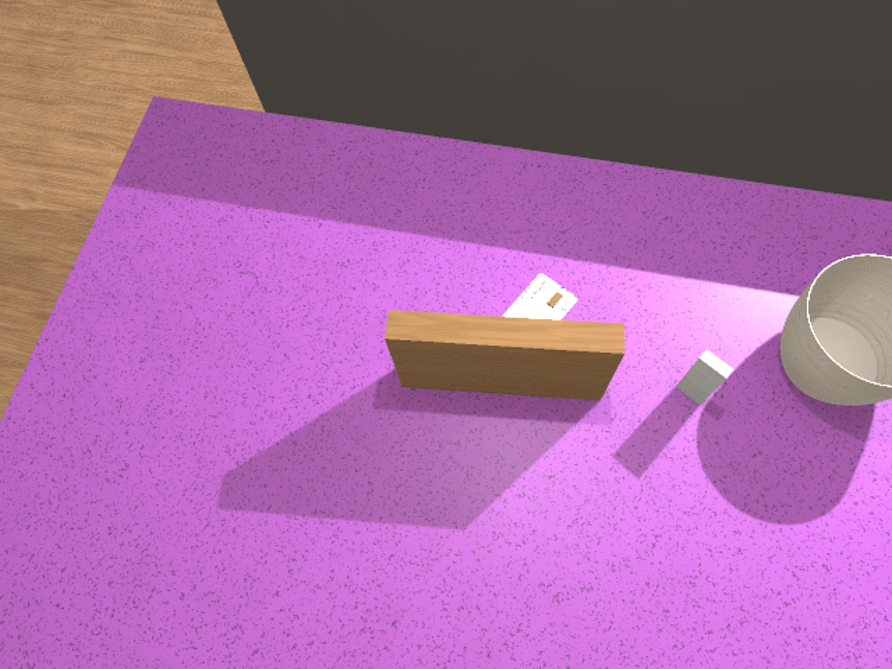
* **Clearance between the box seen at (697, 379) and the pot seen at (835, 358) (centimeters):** 7.1
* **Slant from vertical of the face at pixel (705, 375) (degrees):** 0
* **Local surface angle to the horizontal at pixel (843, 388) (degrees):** 87
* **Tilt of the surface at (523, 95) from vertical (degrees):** 0
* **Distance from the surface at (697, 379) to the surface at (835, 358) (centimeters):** 17.1
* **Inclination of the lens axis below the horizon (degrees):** 67
